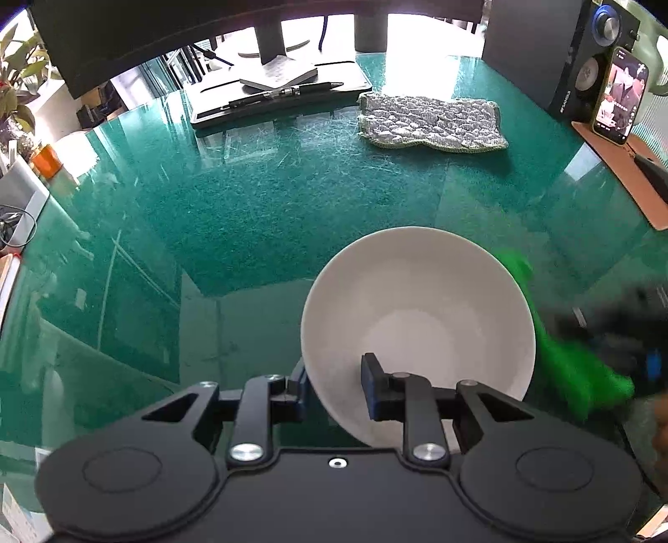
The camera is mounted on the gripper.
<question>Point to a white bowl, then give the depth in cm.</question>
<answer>(418, 318), 15.7 centimetres</answer>
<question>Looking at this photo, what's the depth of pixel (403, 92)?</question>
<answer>about 32.9 centimetres</answer>
